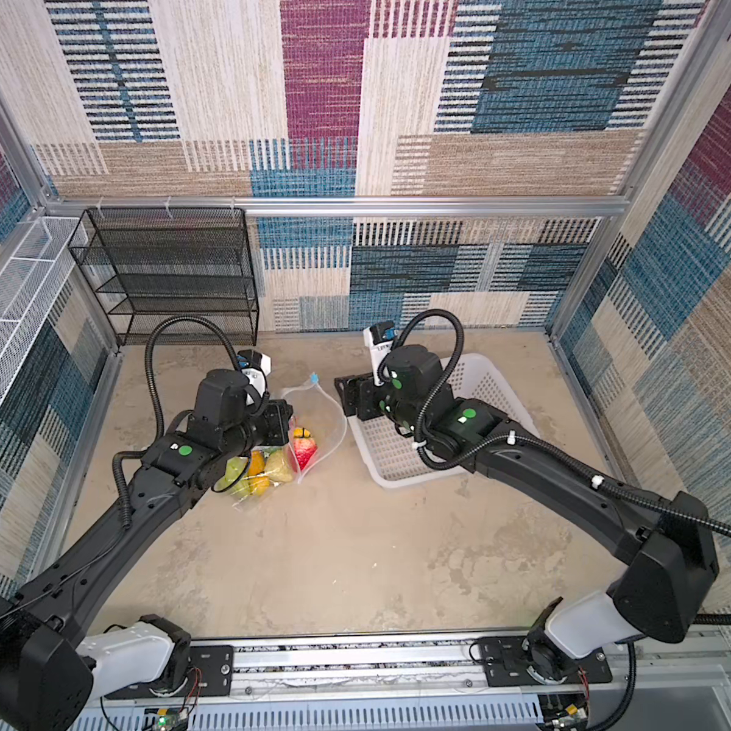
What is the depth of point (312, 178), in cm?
93.8
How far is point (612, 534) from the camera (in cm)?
45.7
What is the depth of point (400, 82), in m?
0.794
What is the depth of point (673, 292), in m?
0.852
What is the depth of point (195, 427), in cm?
59.0
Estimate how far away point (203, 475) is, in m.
0.547
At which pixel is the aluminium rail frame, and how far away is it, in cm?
(683, 678), 73.9 cm
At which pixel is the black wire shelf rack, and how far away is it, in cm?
(136, 262), 108.4 cm
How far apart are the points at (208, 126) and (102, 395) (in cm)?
69.1
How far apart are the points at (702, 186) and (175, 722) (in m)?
1.227
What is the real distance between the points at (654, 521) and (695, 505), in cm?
4.6
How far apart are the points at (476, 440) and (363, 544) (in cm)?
42.7
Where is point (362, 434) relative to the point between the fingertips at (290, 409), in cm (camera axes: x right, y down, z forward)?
13.5, 5.8, 13.3
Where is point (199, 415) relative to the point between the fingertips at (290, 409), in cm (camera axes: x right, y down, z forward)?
-10.3, -0.6, -20.4
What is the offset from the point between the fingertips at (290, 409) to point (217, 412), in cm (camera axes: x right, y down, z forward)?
-7.8, -1.0, -21.6
